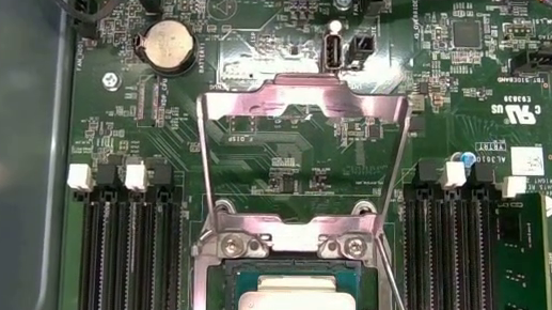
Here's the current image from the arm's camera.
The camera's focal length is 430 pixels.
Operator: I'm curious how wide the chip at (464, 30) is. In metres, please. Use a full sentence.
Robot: The chip at (464, 30) has a width of 0.012 metres.
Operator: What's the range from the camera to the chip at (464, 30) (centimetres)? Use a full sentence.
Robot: The camera is separated from the chip at (464, 30) by 17.5 centimetres.
